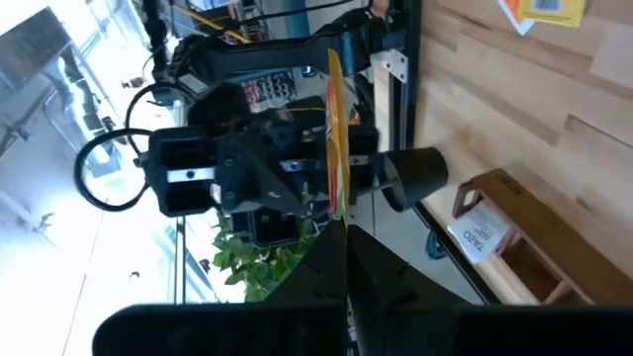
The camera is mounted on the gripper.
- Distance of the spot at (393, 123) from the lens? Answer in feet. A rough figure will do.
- 2ft
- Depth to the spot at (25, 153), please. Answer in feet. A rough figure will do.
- 9ft
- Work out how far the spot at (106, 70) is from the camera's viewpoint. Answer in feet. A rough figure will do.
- 13ft
